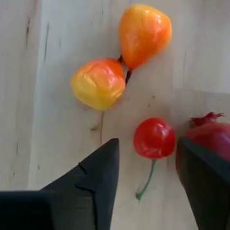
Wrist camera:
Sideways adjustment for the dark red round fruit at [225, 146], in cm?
right 3.6 centimetres
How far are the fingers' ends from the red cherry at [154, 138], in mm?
12 millimetres
